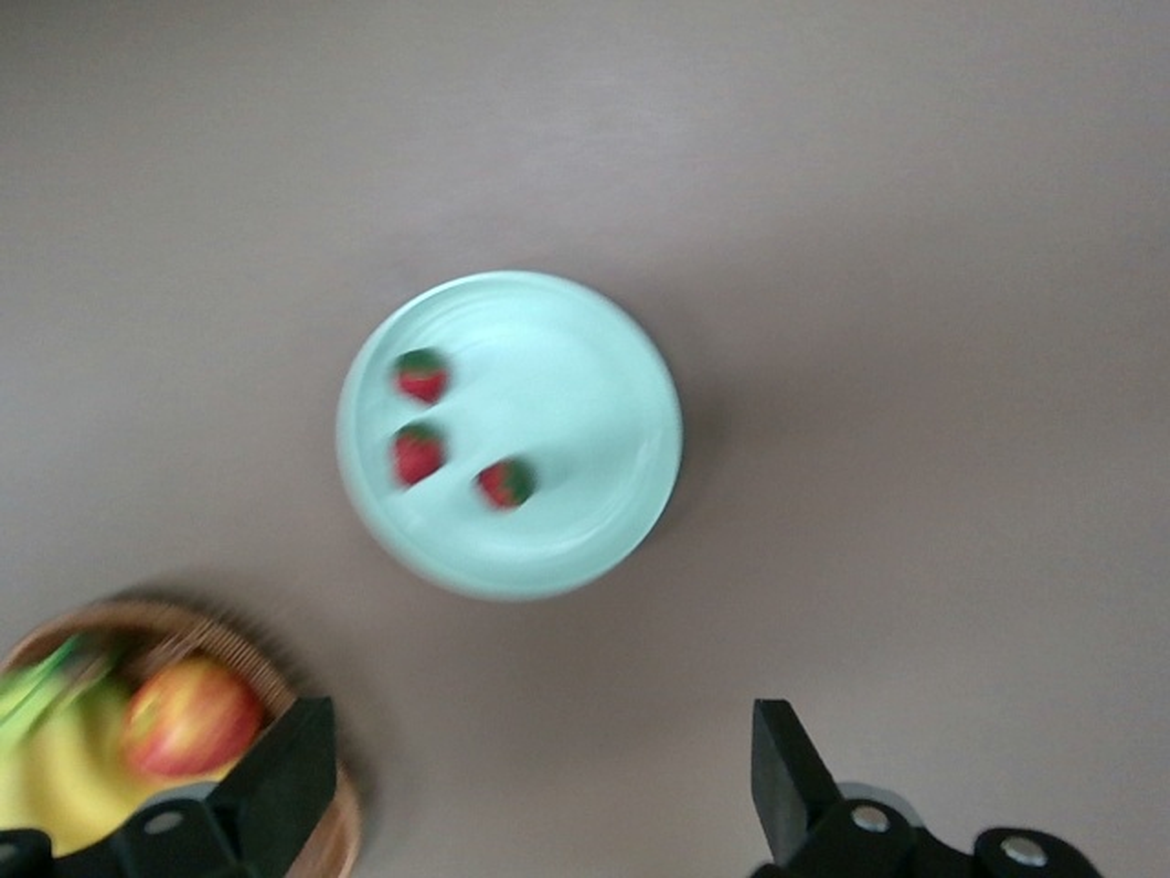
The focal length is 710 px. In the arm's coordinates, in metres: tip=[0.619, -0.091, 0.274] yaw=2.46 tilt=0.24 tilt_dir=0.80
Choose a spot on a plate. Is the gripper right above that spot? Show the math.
Plate: pixel (562, 385)
Where the gripper would land: (581, 402)
Offset right in the image ≈ -0.012 m
Offset up in the image ≈ 0.010 m
Image right, in the arm's axes = (cos(yaw), sin(yaw)) = (cos(2.46), sin(2.46)) = (-0.777, 0.630)
Image up, in the arm's axes = (-sin(yaw), cos(yaw)) = (-0.630, -0.777)
Move = offset right × image right + offset up × image up = -0.012 × (-0.777, 0.630) + 0.010 × (-0.630, -0.777) = (0.003, -0.015) m
New position = tip + move = (0.619, -0.091) + (0.003, -0.015) = (0.622, -0.106) m
Distance to move = √(0.003² + (-0.015)²) = 0.015 m
Lined up (within 0.02 m)? 0.015 < 0.02, so yes
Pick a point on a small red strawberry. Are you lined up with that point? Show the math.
Small red strawberry: pixel (421, 370)
Where the gripper would land: (581, 402)
Offset right in the image ≈ -0.092 m
Offset up in the image ≈ 0.023 m
Image right, in the arm's axes = (cos(yaw), sin(yaw)) = (cos(2.46), sin(2.46)) = (-0.777, 0.630)
Image up, in the arm's axes = (-sin(yaw), cos(yaw)) = (-0.630, -0.777)
Move = offset right × image right + offset up × image up = -0.092 × (-0.777, 0.630) + 0.023 × (-0.630, -0.777) = (0.057, -0.076) m
New position = tip + move = (0.619, -0.091) + (0.057, -0.076) = (0.676, -0.167) m
Distance to move = √(0.057² + (-0.076)²) = 0.095 m
Lined up (within 0.02 m)? 0.095 ≥ 0.02, so no
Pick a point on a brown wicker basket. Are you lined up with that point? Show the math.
Brown wicker basket: pixel (169, 630)
Where the gripper would land: (581, 402)
Offset right in the image ≈ -0.274 m
Offset up in the image ≈ -0.144 m
Image right, in the arm's axes = (cos(yaw), sin(yaw)) = (cos(2.46), sin(2.46)) = (-0.777, 0.630)
Image up, in the arm's axes = (-sin(yaw), cos(yaw)) = (-0.630, -0.777)
Move = offset right × image right + offset up × image up = -0.274 × (-0.777, 0.630) + (-0.144) × (-0.630, -0.777) = (0.304, -0.061) m
New position = tip + move = (0.619, -0.091) + (0.304, -0.061) = (0.923, -0.152) m
Distance to move = √(0.304² + (-0.061)²) = 0.310 m
Lined up (within 0.02 m)? 0.310 ≥ 0.02, so no
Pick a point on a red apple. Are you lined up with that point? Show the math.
Red apple: pixel (192, 717)
Where the gripper would land: (581, 402)
Offset right in the image ≈ -0.243 m
Offset up in the image ≈ -0.180 m
Image right, in the arm's axes = (cos(yaw), sin(yaw)) = (cos(2.46), sin(2.46)) = (-0.777, 0.630)
Image up, in the arm's axes = (-sin(yaw), cos(yaw)) = (-0.630, -0.777)
Move = offset right × image right + offset up × image up = -0.243 × (-0.777, 0.630) + (-0.180) × (-0.630, -0.777) = (0.302, -0.013) m
New position = tip + move = (0.619, -0.091) + (0.302, -0.013) = (0.921, -0.104) m
Distance to move = √(0.302² + (-0.013)²) = 0.302 m
Lined up (within 0.02 m)? 0.302 ≥ 0.02, so no
